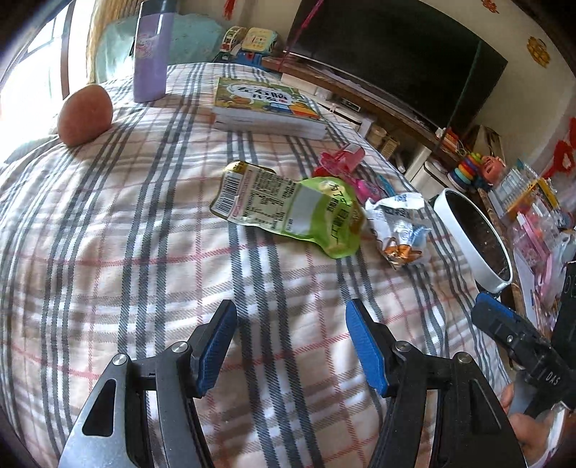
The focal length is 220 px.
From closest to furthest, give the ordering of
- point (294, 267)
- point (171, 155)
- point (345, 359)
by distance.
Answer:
1. point (345, 359)
2. point (294, 267)
3. point (171, 155)

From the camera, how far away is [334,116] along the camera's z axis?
0.394 metres

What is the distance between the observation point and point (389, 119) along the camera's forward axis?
3.085 ft

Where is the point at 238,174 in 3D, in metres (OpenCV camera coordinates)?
(-0.040, -0.055, 0.162)

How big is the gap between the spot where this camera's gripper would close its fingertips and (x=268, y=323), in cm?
2.1

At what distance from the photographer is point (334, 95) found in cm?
106.5

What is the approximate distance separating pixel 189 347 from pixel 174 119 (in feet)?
0.986

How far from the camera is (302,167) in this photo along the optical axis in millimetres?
247

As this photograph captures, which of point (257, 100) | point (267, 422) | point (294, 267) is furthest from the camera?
point (257, 100)

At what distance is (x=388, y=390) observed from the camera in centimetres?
6.1

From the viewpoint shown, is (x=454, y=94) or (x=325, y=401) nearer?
(x=325, y=401)

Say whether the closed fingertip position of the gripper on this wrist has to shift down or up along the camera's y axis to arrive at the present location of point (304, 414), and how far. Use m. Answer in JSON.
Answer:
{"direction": "down", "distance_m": 0.067}

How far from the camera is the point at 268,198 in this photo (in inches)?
6.72

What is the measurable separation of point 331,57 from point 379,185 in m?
1.199

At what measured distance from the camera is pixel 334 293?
0.533 ft

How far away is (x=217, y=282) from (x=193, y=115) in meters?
0.260

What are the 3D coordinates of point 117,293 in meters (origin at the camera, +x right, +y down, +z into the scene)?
(-0.117, 0.031, 0.115)

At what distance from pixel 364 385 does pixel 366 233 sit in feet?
0.447

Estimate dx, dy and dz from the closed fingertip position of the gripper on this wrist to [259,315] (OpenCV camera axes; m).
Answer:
(-0.021, 0.009, 0.007)

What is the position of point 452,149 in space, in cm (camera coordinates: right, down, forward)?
(87.5, -52.9, 91.2)

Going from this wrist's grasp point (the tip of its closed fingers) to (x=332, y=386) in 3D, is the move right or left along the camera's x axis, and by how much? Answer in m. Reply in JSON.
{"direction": "right", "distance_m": 0.026}

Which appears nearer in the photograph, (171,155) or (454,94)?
(171,155)

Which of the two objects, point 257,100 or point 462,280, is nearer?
point 462,280

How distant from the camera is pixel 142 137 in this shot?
8.14 inches

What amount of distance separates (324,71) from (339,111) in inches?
11.92

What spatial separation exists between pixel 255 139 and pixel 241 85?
159 millimetres

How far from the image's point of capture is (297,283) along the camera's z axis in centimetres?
15.8
